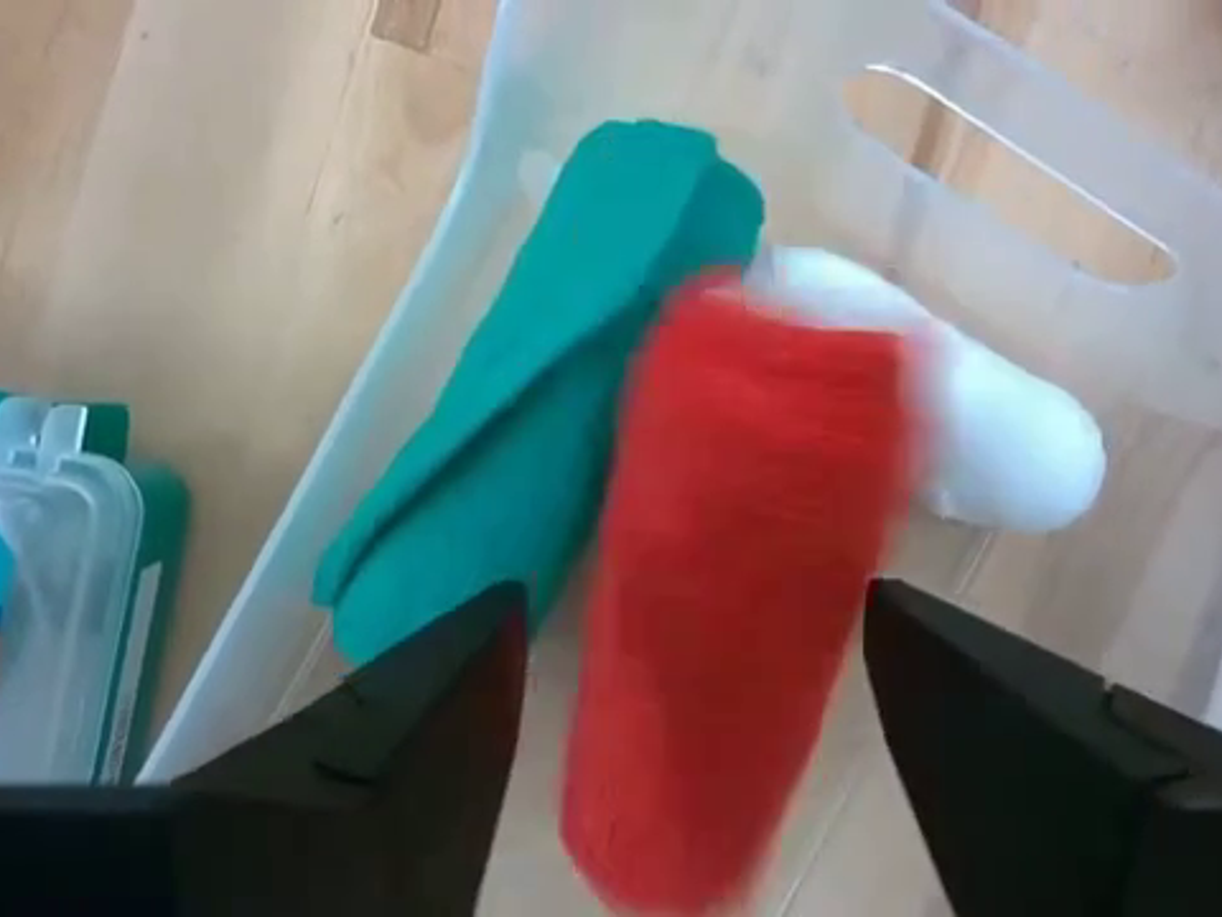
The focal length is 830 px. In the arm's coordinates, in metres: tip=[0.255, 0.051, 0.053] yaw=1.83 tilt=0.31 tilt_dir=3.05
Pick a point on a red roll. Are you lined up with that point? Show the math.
Red roll: at (767, 429)
Going straight down, the gripper lands at: (694, 604)
Gap right in the image ~ 0.009 m
Gap up in the image ~ 0.023 m
Image right, in the arm's axes = (cos(yaw), sin(yaw)) = (cos(1.83), sin(1.83)) = (-0.256, 0.967)
Image up, in the arm's axes = (-sin(yaw), cos(yaw)) = (-0.967, -0.256)
Move = gap right * image right + gap up * image up = 0.009 * (-0.256, 0.967) + 0.023 * (-0.967, -0.256) = (-0.025, 0.003) m
New position = tip + move = (0.255, 0.051) + (-0.025, 0.003) = (0.230, 0.054) m
Length of the move = sqrt((-0.025)**2 + 0.003**2) = 0.025 m
Lined up (within 0.02 m)? 0.025 >= 0.02, so no
